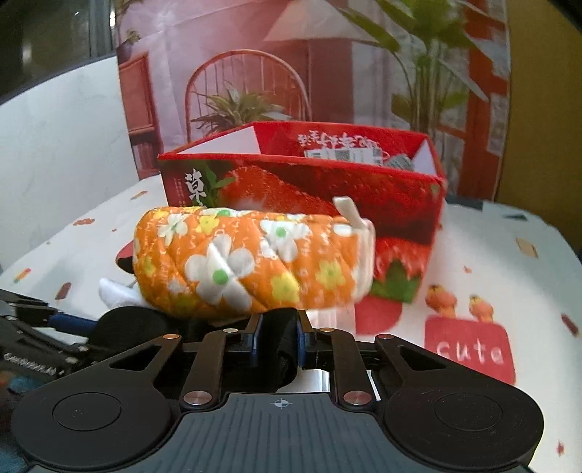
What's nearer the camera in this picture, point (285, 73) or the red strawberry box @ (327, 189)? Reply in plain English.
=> Of point (285, 73) and the red strawberry box @ (327, 189), nearest the camera position is the red strawberry box @ (327, 189).
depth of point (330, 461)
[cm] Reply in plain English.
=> The distance from the camera to point (330, 461) comes out to 3.8 cm.
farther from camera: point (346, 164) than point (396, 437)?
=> Yes
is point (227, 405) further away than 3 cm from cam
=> Yes
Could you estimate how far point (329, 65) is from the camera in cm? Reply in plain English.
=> Point (329, 65) sits 52.5 cm from the camera.
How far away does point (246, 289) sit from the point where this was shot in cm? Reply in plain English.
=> Measured from the camera, point (246, 289) is 18.7 cm away.
